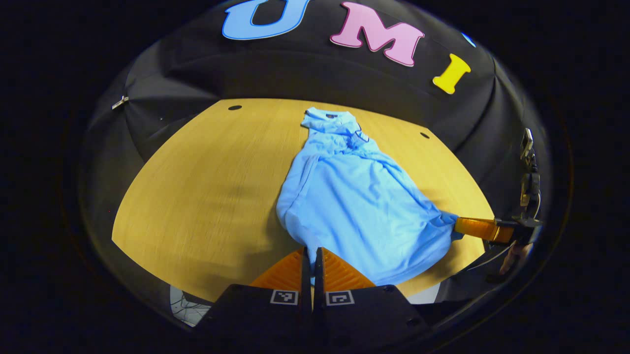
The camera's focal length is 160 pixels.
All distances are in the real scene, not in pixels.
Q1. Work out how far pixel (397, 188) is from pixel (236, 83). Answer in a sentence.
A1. The real-world distance between pixel (397, 188) and pixel (236, 83) is approximately 69.2 cm.

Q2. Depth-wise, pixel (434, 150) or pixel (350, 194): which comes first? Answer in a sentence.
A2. The nearer to the camera, of pixel (434, 150) and pixel (350, 194), is pixel (350, 194).

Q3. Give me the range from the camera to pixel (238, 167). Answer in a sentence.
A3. Pixel (238, 167) lies at roughly 27.2 cm from the camera.

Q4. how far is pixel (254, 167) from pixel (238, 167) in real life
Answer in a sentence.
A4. The distance of pixel (238, 167) from pixel (254, 167) is about 3.0 cm.

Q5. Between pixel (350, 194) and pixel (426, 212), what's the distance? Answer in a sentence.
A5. As the crow flies, pixel (350, 194) to pixel (426, 212) is 15.9 cm.

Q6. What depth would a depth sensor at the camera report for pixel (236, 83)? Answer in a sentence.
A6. In camera coordinates, pixel (236, 83) has a depth of 46.7 cm.

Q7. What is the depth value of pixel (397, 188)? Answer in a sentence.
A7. From the lens, pixel (397, 188) is about 27.0 cm away.

